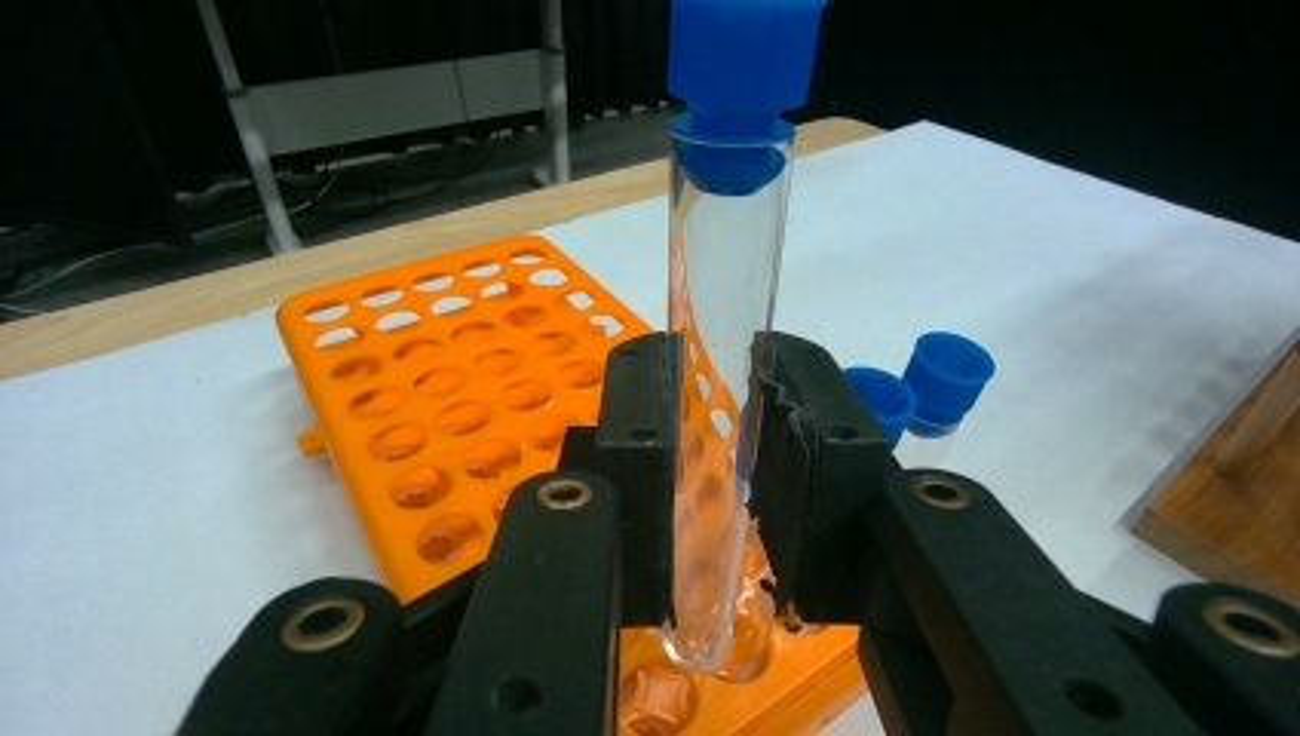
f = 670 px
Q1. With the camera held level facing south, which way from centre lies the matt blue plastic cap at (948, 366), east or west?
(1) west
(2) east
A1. 1

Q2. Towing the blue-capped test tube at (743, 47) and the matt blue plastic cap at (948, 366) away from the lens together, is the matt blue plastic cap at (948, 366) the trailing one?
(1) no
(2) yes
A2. 1

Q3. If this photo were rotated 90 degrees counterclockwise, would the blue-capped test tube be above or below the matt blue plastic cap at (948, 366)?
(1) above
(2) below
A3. 2

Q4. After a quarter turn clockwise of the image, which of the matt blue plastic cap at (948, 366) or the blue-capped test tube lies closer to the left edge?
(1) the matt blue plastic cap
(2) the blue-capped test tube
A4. 1

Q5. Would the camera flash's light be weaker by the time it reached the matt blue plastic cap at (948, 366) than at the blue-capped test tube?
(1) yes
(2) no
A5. 1

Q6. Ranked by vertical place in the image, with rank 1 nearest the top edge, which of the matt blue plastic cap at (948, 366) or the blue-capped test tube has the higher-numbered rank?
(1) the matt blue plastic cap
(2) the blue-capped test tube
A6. 1

